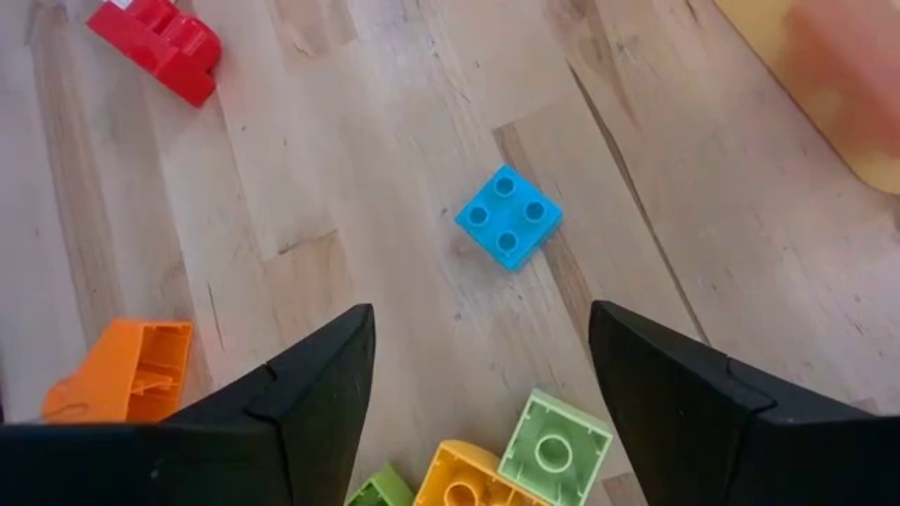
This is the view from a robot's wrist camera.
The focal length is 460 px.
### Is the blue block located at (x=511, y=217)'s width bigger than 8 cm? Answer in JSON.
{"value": false}

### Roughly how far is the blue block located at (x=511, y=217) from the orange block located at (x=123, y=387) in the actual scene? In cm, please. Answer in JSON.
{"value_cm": 19.2}

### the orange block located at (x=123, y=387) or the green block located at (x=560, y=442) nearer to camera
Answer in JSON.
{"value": "green block"}

